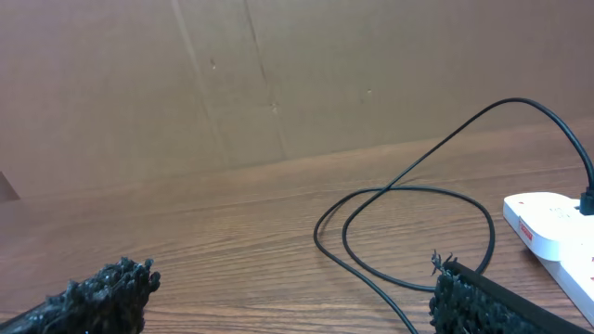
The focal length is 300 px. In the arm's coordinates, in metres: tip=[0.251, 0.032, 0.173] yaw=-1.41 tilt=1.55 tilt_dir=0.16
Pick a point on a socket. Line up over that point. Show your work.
Socket: pixel (547, 223)
Where the gripper would land: below the image
Gap right in the image ≈ 0.196 m
Gap up in the image ≈ 0.144 m
Image right, in the arm's axes = (cos(yaw), sin(yaw)) = (cos(-1.41), sin(-1.41)) = (0.160, -0.987)
Image up, in the arm's axes = (-sin(yaw), cos(yaw)) = (0.987, 0.160)
Move = gap right × image right + gap up × image up = 0.196 × (0.160, -0.987) + 0.144 × (0.987, 0.160) = (0.173, -0.170) m
Target = tip + move = (0.251, 0.032) + (0.173, -0.170) = (0.424, -0.138) m
Length of the move = √(0.173² + (-0.170)²) = 0.243 m
Lined up before moving (within 0.02 m)? 0.243 ≥ 0.02, so no
